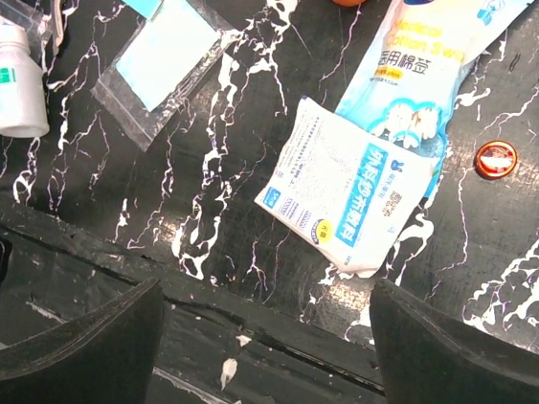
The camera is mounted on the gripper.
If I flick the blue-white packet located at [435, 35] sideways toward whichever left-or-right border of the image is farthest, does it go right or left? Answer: Left.
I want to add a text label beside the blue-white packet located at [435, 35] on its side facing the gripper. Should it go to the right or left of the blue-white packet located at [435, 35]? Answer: Left.
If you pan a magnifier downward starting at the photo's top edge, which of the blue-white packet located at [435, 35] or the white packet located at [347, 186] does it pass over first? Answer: The blue-white packet.
